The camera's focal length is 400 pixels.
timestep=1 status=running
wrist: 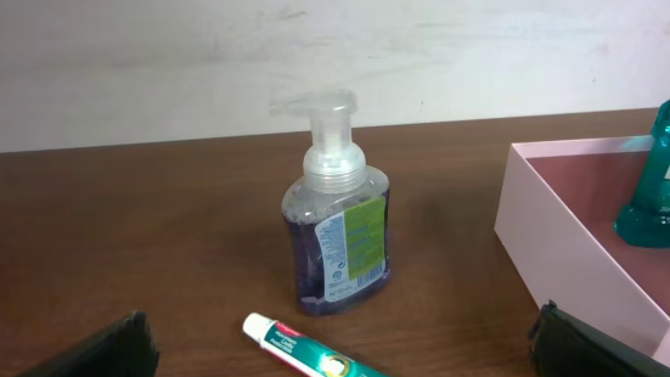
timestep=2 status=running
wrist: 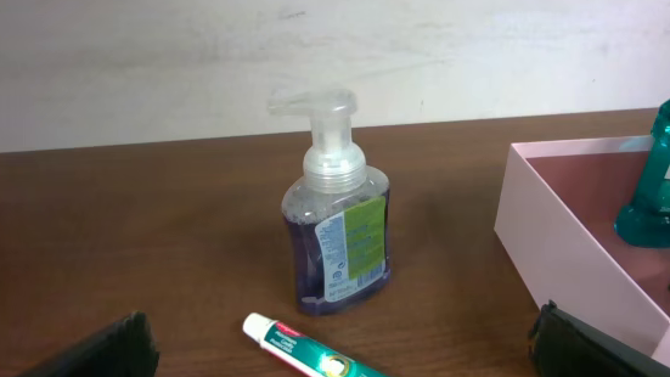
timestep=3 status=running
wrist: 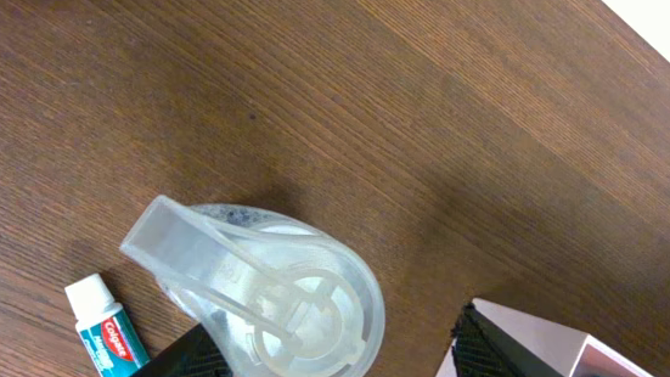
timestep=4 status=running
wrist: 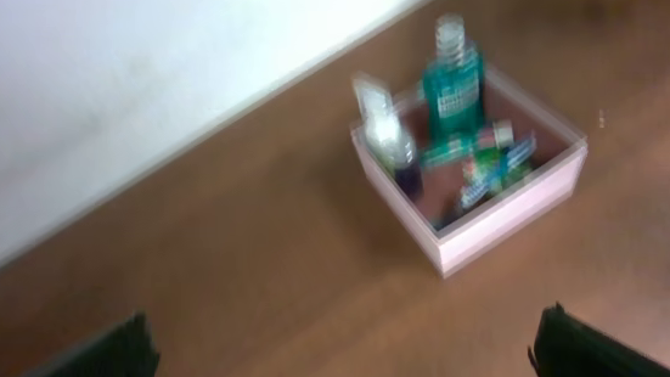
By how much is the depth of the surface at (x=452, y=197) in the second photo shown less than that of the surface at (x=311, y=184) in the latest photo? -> 167 mm.
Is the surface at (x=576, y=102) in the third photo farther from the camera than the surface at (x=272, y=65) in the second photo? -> No.
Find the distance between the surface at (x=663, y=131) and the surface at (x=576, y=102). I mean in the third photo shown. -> 100 mm.
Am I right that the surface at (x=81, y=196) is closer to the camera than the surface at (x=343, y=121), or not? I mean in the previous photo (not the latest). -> Yes.
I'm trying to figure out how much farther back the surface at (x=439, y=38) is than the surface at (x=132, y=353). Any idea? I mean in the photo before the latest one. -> 84 mm.
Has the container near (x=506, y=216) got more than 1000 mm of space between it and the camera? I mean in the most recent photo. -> No.
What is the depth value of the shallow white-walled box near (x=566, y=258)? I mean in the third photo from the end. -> 252 mm.
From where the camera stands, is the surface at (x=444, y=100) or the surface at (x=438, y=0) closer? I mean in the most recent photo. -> The surface at (x=444, y=100).
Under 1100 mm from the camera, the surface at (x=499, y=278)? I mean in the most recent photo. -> Yes.
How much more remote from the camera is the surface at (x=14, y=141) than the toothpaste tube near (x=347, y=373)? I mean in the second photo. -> 370 mm.
